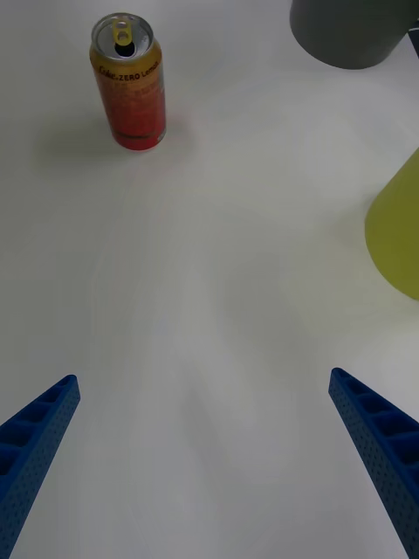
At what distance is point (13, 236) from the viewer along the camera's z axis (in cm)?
35.4

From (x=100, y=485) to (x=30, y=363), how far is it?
0.127 meters

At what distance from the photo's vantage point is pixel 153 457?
0.315 meters

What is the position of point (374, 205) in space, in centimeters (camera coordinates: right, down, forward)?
(19.6, -8.9, 39.5)

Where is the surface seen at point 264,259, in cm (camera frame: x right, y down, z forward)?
(6.4, -2.5, 38.1)

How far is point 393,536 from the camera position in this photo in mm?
318

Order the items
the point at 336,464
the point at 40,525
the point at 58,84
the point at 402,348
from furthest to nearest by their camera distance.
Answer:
the point at 58,84
the point at 402,348
the point at 336,464
the point at 40,525

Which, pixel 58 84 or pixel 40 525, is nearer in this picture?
pixel 40 525

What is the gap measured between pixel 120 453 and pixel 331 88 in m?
0.507

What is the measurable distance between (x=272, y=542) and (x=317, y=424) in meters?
0.111

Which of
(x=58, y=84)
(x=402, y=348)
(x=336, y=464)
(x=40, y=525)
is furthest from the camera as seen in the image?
(x=58, y=84)

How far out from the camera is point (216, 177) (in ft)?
1.324

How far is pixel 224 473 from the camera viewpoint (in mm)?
318

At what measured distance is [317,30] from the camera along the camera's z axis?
44.0 cm

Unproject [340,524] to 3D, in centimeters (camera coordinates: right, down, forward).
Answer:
(12.6, 22.6, 31.7)

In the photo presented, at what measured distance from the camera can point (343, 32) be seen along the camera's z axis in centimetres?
42.3

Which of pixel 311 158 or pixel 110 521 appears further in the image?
pixel 311 158

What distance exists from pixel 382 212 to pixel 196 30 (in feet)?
1.153

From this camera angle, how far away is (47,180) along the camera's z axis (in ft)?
1.235

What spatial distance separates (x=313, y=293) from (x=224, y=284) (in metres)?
0.098

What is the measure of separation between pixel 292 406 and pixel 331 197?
0.801 ft

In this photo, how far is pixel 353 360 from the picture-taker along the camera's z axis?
0.359 metres

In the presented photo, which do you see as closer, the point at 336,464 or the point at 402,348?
the point at 336,464
